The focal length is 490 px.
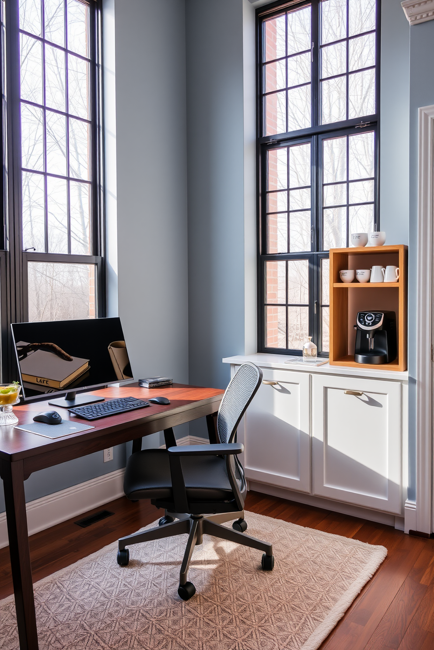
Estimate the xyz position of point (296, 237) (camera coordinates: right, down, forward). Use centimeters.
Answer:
(53, -59, 328)

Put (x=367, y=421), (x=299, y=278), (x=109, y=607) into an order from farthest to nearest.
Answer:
(x=299, y=278)
(x=367, y=421)
(x=109, y=607)

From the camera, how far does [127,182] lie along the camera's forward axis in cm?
307

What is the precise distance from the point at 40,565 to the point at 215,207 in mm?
2404

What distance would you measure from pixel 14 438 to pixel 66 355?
606 mm

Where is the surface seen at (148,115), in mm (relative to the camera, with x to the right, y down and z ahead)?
(-451, -1384, 3230)

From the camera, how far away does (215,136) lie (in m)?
3.42

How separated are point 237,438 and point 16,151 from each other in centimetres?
209

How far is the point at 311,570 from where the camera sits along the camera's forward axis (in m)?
2.19

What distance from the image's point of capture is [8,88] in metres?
2.52

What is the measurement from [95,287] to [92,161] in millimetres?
777

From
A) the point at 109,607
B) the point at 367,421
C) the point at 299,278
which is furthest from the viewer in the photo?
the point at 299,278

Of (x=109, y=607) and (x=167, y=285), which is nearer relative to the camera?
(x=109, y=607)

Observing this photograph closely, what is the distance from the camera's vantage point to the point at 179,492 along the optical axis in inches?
75.4

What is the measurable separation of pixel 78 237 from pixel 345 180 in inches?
65.9

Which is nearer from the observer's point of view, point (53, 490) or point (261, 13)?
point (53, 490)

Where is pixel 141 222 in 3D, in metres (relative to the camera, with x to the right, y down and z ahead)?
(-0.49, -0.67, 3.19)

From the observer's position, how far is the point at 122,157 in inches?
120

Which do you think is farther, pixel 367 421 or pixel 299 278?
pixel 299 278

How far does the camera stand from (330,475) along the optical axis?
2.75 meters

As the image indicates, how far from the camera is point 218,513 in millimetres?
1984

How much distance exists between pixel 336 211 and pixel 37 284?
6.07ft

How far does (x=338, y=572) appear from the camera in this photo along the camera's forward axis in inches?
85.6
